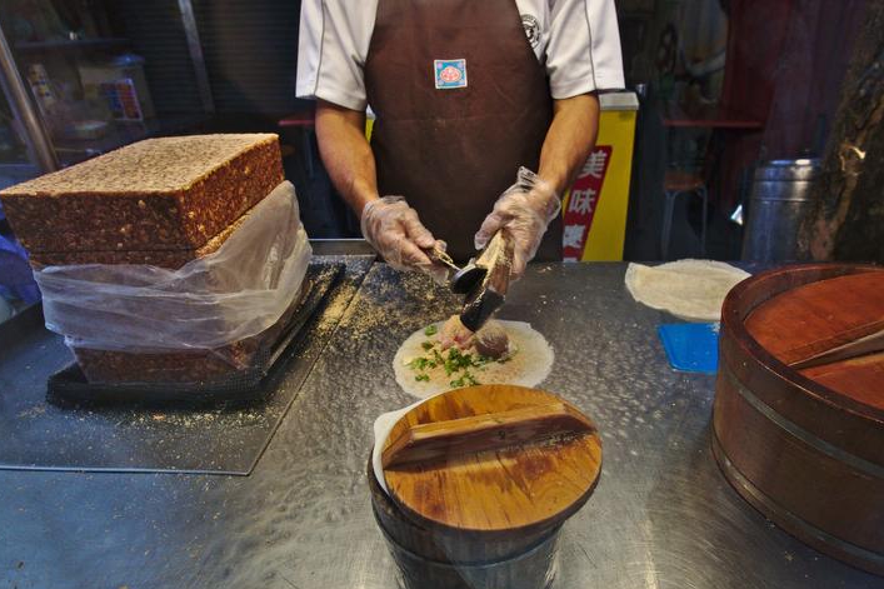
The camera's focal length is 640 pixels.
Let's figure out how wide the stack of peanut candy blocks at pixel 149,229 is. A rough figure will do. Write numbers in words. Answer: Thirty-five centimetres.
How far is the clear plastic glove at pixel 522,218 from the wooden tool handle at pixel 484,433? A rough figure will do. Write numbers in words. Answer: Fifty-six centimetres.
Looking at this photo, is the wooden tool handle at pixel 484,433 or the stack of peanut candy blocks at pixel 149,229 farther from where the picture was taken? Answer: The stack of peanut candy blocks.
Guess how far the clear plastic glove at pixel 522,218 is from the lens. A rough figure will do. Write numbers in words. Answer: One hundred eight centimetres.
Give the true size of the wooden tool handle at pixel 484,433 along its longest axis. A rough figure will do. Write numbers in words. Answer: Twenty centimetres.
